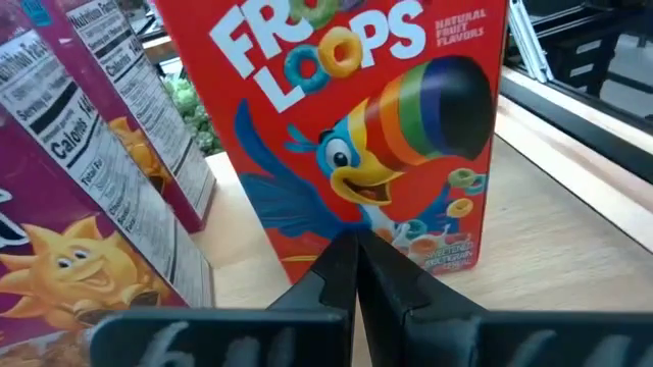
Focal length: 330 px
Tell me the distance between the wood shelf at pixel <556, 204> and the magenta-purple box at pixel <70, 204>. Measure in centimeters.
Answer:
17.8 cm
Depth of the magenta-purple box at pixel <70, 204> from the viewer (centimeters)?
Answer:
8.2 cm
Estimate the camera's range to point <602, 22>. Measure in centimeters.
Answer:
57.9 cm
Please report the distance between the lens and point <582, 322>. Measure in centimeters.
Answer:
3.5 cm
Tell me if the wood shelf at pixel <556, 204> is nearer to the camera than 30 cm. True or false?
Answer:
true
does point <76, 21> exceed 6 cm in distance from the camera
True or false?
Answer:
true
